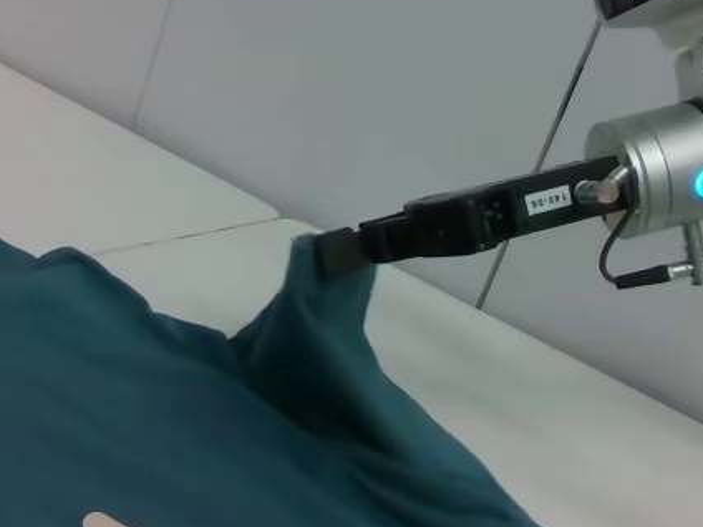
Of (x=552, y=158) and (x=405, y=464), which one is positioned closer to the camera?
(x=405, y=464)

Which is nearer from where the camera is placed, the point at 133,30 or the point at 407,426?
the point at 407,426

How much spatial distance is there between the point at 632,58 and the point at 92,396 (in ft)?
1.616

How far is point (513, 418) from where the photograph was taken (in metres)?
0.655

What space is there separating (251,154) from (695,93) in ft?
1.592

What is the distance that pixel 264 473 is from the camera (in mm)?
466

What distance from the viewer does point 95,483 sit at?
0.418m

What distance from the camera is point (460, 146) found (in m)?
0.831

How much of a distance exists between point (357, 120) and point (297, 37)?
0.091 meters

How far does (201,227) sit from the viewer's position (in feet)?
2.546

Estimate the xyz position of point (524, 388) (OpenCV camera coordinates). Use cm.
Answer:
(12.1, 8.7, 71.4)

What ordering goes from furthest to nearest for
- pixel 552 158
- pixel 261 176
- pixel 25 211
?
pixel 261 176, pixel 552 158, pixel 25 211

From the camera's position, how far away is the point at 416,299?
808 millimetres

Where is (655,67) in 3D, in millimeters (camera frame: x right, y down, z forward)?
(228, -148, 760)

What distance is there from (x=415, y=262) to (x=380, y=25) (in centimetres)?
20.3

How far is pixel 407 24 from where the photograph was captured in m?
0.832

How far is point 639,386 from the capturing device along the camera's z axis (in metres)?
0.804

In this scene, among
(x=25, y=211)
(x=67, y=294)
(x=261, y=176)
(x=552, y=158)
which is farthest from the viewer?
(x=261, y=176)

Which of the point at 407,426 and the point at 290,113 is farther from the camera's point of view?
the point at 290,113

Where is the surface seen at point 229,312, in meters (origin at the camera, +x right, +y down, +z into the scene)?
(-0.077, 0.031, 0.641)

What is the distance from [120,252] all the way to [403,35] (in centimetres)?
31.6

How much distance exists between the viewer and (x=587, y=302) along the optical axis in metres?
0.810

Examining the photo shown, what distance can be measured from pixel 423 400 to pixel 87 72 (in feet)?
1.747
